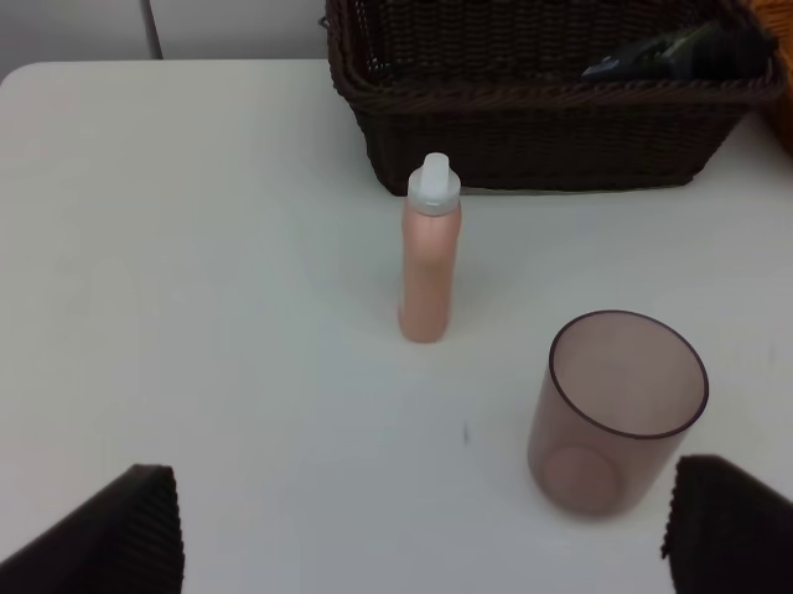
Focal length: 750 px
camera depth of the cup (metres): 0.401
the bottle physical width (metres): 0.029
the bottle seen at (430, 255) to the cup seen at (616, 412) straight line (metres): 0.130
